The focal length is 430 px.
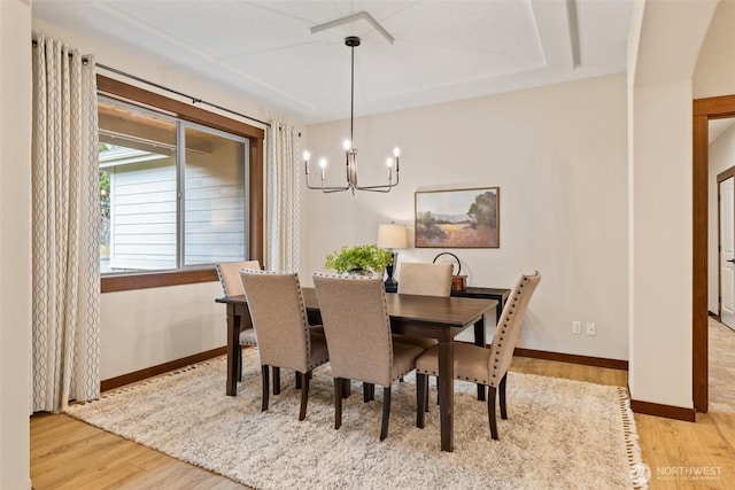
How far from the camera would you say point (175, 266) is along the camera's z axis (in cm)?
407

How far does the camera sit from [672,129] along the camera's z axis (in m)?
2.76

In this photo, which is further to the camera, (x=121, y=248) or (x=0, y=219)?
(x=121, y=248)

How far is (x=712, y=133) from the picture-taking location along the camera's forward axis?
15.6 ft

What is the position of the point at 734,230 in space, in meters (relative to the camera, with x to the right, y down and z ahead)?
(4.06, -0.17, 4.73)

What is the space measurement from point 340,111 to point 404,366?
3472 mm

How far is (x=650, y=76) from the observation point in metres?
2.71

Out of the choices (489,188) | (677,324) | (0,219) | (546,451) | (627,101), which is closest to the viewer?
(0,219)

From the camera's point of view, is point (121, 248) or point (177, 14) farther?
point (121, 248)

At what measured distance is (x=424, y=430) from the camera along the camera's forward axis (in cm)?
258

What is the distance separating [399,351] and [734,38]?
2960mm

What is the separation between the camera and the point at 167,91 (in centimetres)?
383

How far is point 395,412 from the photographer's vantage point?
2.85 m

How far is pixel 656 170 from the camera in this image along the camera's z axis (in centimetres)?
280

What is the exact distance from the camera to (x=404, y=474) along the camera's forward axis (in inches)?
82.8

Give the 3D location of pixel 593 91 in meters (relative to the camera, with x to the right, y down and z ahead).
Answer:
(2.09, -1.42, 3.96)

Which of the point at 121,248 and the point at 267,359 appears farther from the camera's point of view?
the point at 121,248

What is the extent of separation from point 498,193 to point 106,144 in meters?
3.63

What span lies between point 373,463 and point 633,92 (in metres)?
2.83

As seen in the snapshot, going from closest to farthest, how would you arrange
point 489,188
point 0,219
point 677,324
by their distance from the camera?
point 0,219 < point 677,324 < point 489,188

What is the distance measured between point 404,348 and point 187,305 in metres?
2.33

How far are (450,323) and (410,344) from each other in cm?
69

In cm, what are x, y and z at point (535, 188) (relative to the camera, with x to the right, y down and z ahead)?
(165, -55, 420)
